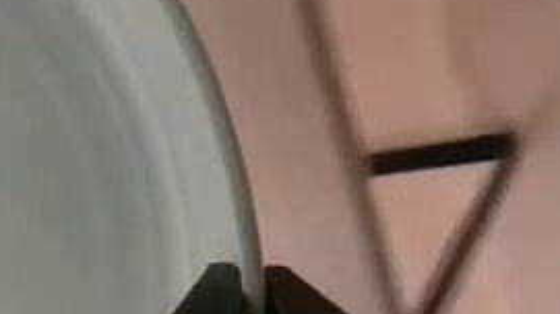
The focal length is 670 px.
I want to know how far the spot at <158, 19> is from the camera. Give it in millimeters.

Looking through the camera, the spot at <158, 19> is about 95 millimeters away.

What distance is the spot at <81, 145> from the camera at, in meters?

The spot at <81, 145> lies at roughly 0.119 meters from the camera.

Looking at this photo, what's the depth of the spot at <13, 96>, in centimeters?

From where the picture was taken, the spot at <13, 96> is about 12.1 centimeters away.

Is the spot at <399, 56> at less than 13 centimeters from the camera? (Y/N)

N.

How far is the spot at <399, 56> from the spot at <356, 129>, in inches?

The real-world distance between the spot at <399, 56> and the spot at <356, 129> is approximately 1.6 inches.

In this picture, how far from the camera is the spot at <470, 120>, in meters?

In this image, the depth of the spot at <470, 120> is roughly 0.296 meters.

